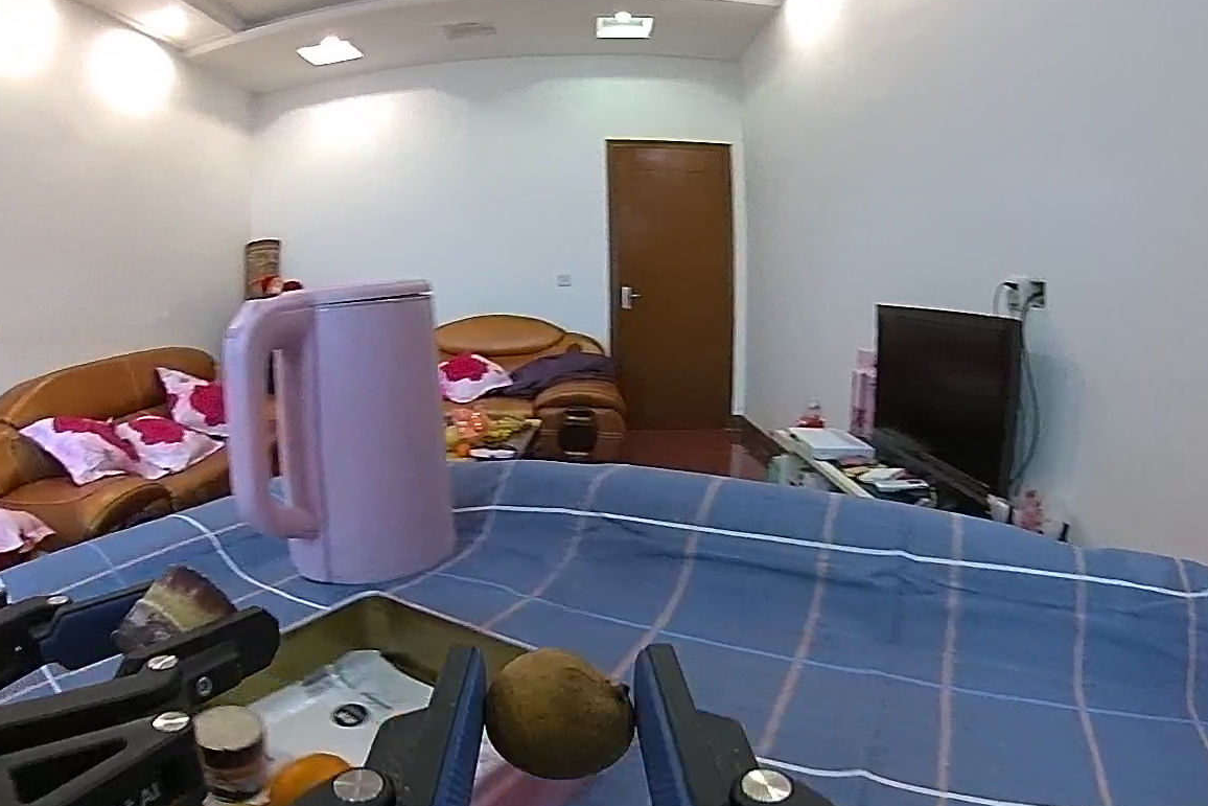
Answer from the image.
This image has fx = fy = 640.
Query: The kiwi-like brown fruit: how wide?
Result: Around 27 millimetres
